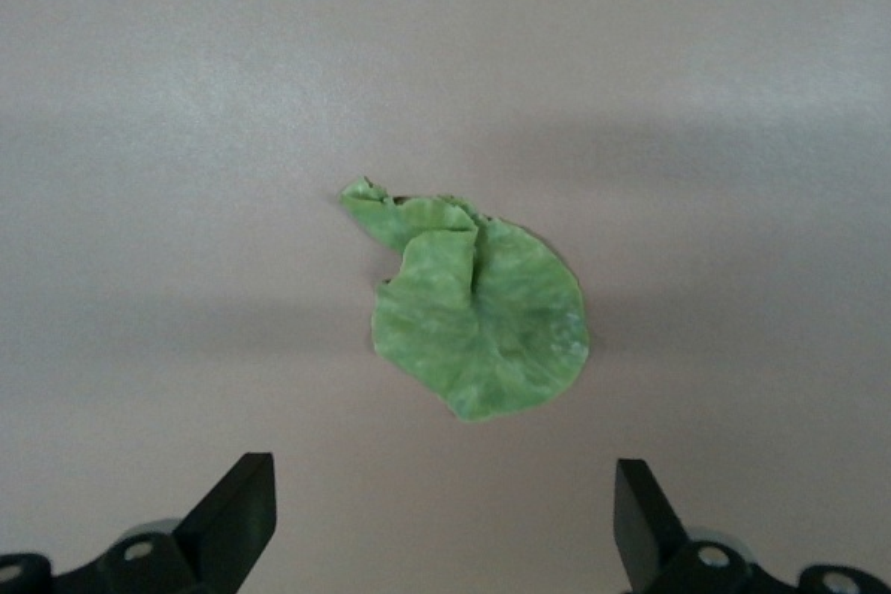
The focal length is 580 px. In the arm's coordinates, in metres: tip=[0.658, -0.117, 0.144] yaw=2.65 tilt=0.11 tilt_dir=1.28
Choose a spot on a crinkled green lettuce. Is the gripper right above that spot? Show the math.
Crinkled green lettuce: pixel (479, 317)
Spot straight below the gripper: (456, 336)
Gap right in the image ~ 0.012 m
Gap up in the image ~ 0.009 m
Image right, in the arm's axes = (cos(yaw), sin(yaw)) = (cos(2.65), sin(2.65)) = (-0.882, 0.472)
Image up, in the arm's axes = (-sin(yaw), cos(yaw)) = (-0.472, -0.882)
Move = gap right * image right + gap up * image up = 0.012 * (-0.882, 0.472) + 0.009 * (-0.472, -0.882) = (-0.015, -0.002) m
New position = tip + move = (0.658, -0.117) + (-0.015, -0.002) = (0.643, -0.119) m
Length of the move = sqrt((-0.015)**2 + (-0.002)**2) = 0.015 m
Lined up (within 0.02 m)? 0.015 < 0.02, so yes
